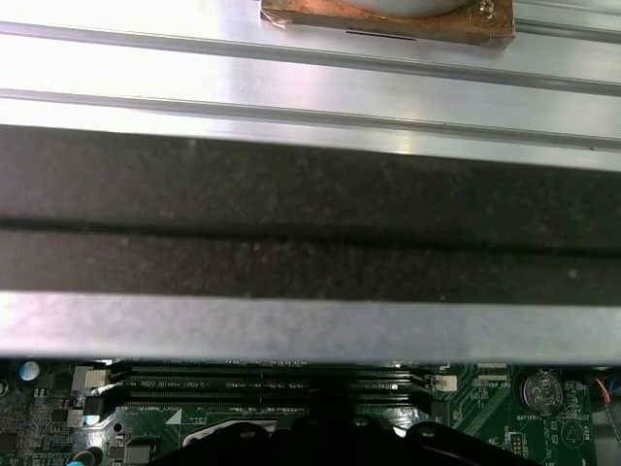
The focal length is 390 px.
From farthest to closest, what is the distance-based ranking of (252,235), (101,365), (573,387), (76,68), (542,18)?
1. (542,18)
2. (76,68)
3. (573,387)
4. (101,365)
5. (252,235)

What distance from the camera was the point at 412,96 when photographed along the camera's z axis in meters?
0.234

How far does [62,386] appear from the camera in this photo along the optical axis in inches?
6.34

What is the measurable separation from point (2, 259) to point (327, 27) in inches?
9.47

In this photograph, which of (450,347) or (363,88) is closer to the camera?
(450,347)

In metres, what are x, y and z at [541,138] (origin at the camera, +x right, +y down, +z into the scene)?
(0.147, -0.063, 0.242)

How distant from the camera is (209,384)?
6.59 inches

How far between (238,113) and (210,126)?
0.018 metres

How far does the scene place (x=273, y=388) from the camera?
0.170 m

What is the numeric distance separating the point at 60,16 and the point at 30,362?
0.610 ft

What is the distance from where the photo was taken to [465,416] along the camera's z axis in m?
0.179

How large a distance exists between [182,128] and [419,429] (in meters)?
0.188

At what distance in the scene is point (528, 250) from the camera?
3.5 cm

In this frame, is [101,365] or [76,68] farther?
[76,68]

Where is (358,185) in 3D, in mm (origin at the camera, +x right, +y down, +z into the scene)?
(4, -4, 33)

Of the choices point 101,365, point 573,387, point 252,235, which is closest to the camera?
point 252,235

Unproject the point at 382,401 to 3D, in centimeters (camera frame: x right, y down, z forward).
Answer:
(3.3, 7.4, 17.4)

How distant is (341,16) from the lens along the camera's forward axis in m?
0.223

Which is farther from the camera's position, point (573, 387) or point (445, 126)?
point (445, 126)

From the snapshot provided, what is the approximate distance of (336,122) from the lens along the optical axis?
22.6 cm

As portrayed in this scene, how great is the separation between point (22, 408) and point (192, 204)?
184 millimetres

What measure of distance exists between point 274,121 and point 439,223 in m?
0.201

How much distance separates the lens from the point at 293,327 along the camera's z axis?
32 mm
